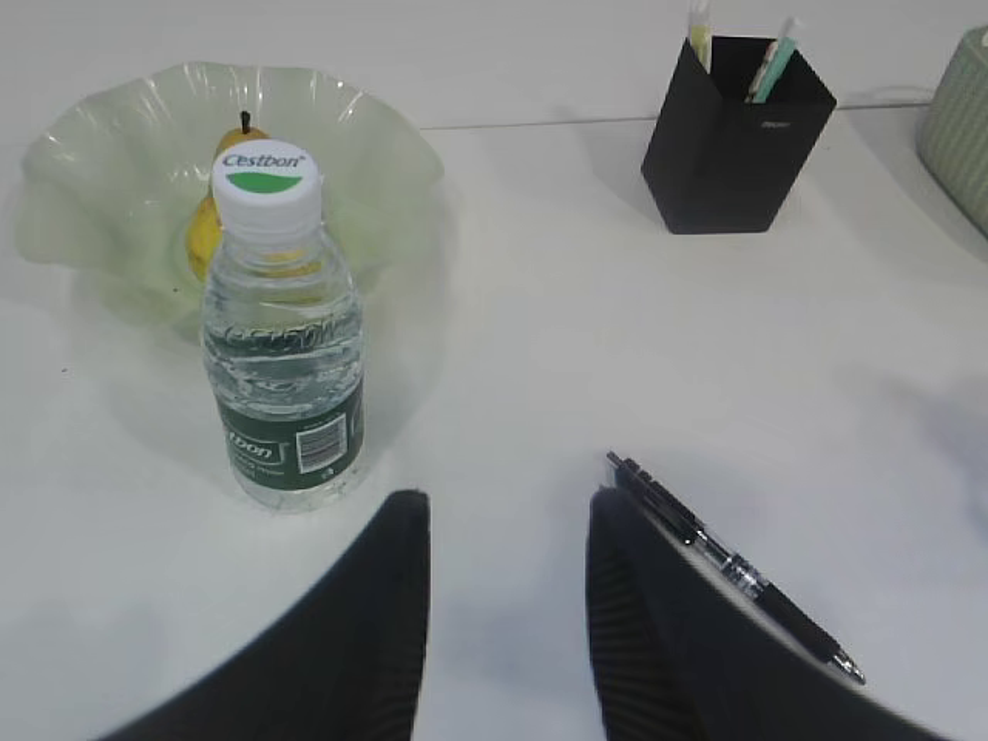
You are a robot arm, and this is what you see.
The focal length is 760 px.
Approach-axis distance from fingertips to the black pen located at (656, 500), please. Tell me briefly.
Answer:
Approximately 21.7 cm.
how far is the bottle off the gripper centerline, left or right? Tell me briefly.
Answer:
7.5 cm to the left, roughly.
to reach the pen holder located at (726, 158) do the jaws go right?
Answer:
Yes.
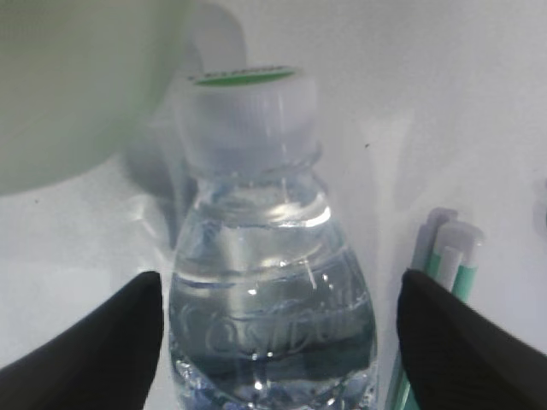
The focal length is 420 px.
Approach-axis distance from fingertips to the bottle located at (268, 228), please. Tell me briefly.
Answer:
Approximately 1.1 cm.
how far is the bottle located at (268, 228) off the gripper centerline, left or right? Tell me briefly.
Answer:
0.4 cm to the left, roughly.
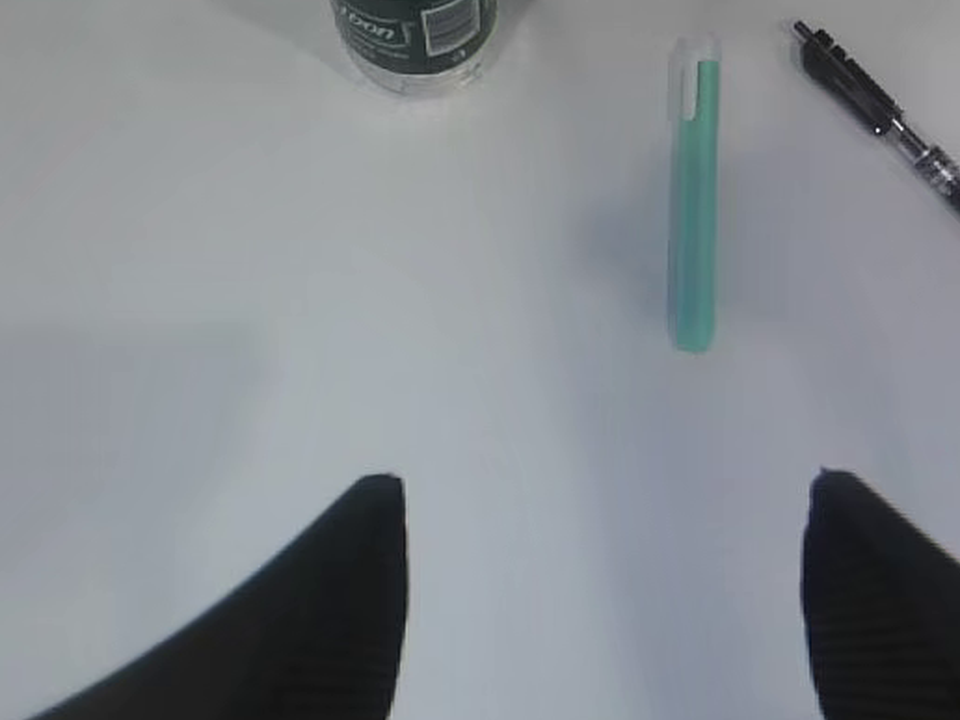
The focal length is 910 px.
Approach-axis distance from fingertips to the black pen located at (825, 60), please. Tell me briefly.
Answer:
Approximately 28.5 cm.
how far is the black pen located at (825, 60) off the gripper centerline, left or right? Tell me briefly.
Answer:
9.2 cm to the right, roughly.
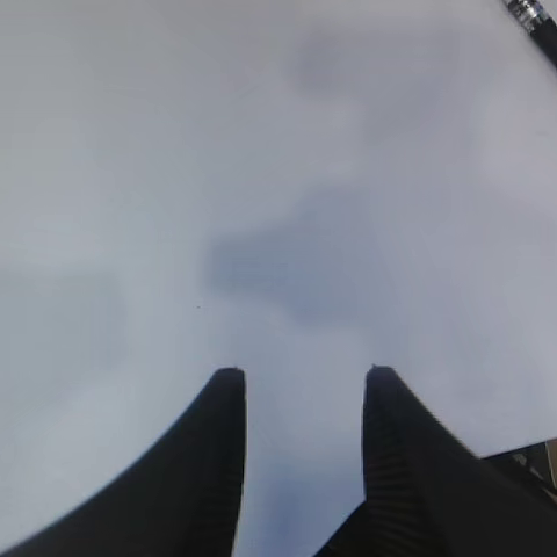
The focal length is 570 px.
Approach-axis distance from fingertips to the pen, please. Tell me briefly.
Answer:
Approximately 20.5 cm.
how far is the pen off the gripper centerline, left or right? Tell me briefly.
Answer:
12.1 cm to the right, roughly.
